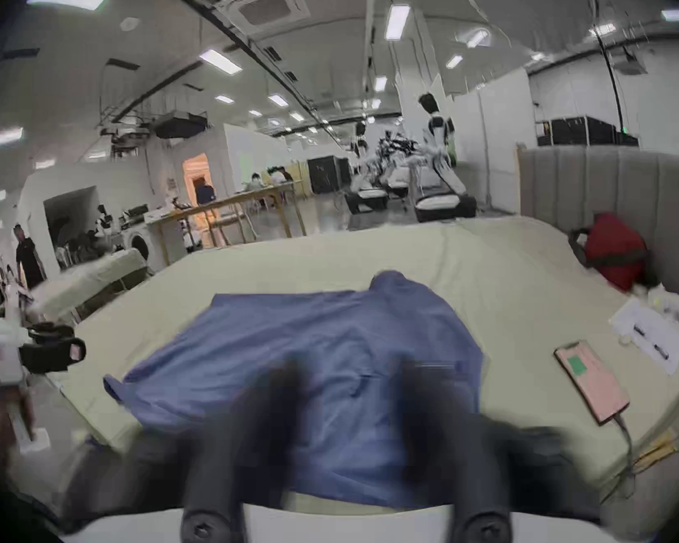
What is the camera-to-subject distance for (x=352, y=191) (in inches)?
150.38

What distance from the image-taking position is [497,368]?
289 mm

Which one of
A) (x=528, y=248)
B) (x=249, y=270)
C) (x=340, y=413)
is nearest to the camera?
(x=340, y=413)

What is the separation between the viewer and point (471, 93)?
233.5cm

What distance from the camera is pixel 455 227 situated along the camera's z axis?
956mm

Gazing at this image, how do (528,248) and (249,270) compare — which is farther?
(249,270)

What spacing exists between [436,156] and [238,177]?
6.285 m

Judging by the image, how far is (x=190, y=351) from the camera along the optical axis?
0.423 metres

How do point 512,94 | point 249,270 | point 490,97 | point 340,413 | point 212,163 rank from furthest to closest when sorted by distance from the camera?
point 212,163 > point 490,97 > point 512,94 > point 249,270 > point 340,413

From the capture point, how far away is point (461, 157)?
3196 millimetres

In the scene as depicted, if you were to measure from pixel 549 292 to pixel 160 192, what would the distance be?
28.585ft

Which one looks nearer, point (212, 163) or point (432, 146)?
point (432, 146)

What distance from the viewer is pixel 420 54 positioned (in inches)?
151.27

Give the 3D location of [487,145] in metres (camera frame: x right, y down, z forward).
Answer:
(2.022, -1.696, 2.456)

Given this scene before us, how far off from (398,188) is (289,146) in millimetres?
5044

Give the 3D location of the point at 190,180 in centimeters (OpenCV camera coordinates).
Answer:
(-502.7, -291.6, 641.0)

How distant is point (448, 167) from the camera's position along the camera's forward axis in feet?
7.205

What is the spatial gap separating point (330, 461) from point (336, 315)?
30.3cm

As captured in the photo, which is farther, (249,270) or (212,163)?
(212,163)

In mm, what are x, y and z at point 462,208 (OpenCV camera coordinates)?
(1315, -653, 2207)

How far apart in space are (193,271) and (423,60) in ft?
21.479

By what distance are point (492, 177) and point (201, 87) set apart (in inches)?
340.12

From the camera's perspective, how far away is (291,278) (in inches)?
28.80
